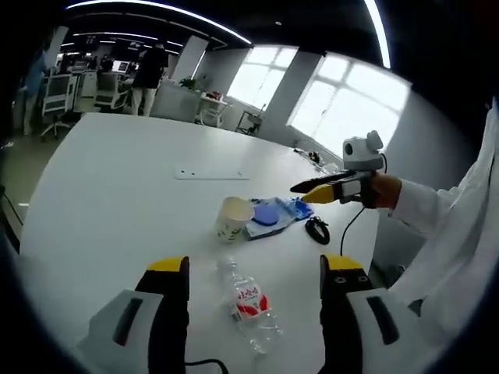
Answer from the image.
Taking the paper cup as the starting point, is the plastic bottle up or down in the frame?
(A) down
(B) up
A
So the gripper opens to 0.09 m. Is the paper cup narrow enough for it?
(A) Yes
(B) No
A
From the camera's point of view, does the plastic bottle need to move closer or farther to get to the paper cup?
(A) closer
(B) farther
B
